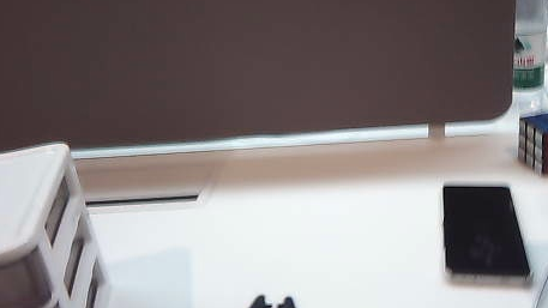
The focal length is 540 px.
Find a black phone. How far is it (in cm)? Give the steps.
Position in the image: (485, 231)
Opposite edges: (443, 234), (521, 234)
Apparent size = 521 - 443 = 78 px
Physical size ≈ 7.3 cm
Distance from the camera = focal length · physical size / apparent size = 540 · 7.3 / 78 = 50.5 cm
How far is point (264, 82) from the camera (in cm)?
72.6
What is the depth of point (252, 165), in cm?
72.1
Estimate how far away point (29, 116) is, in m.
0.780
